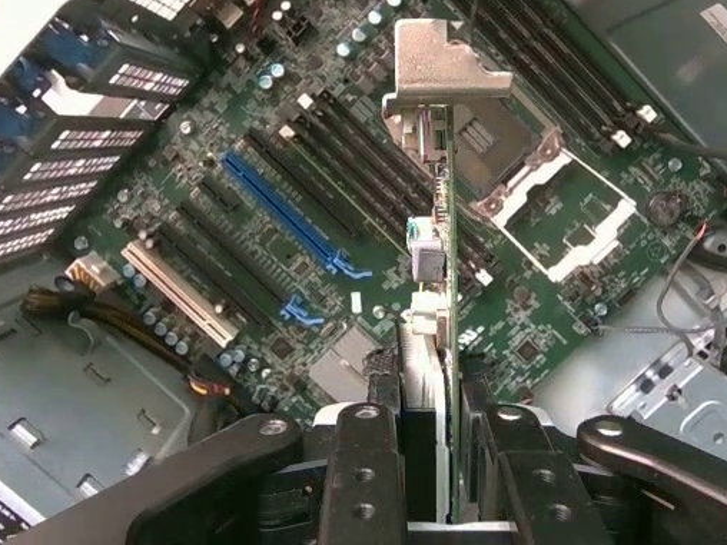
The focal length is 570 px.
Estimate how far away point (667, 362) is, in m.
0.373
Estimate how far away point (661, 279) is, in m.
0.359
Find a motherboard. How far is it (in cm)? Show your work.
Pixel: (254, 229)
Edges: (230, 33), (562, 359)
Span in the image = √((562 - 230)² + (359 - 33)²) = 465 px
Real span ≈ 28.9 cm
Depth = focal length · real span / span in the image = 570 · 28.9 / 465 = 35.4 cm
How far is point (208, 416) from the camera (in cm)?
30.2
